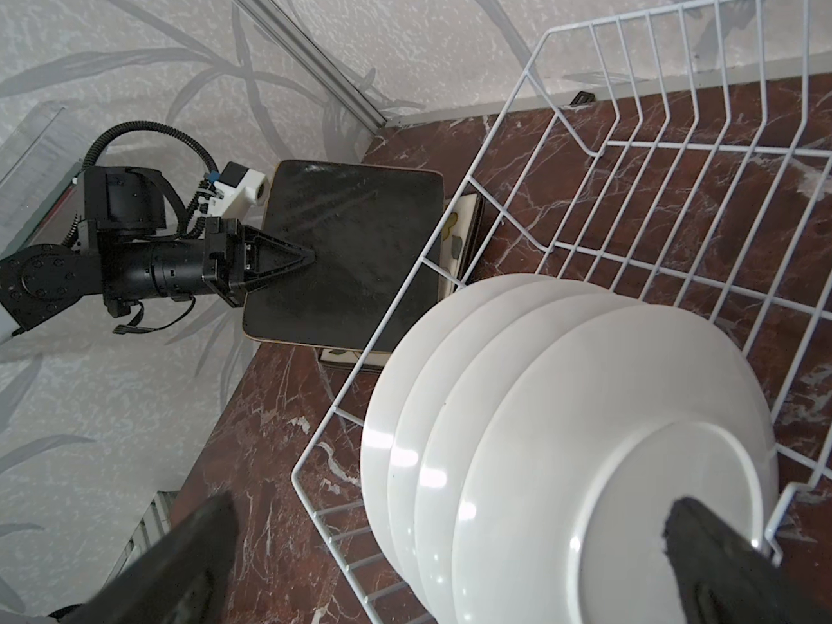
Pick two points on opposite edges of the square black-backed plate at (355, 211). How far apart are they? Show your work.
Physical size ≈ 19.3 cm
Opposite edges: (334, 346), (353, 165)
Size in pixels = √((353 − 334)² + (346 − 165)²) = 182 px
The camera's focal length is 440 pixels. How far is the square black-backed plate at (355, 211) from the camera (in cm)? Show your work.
Depth = focal length × physical size / size in pixels = 440 × 19.3 / 182 = 46.7 cm
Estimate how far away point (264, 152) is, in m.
0.761
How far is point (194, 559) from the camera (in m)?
0.078
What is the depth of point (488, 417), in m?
0.190
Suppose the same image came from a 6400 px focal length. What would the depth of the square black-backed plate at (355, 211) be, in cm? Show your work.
Depth = focal length × physical size / size in pixels = 6400 × 19.3 / 182 = 678.7 cm
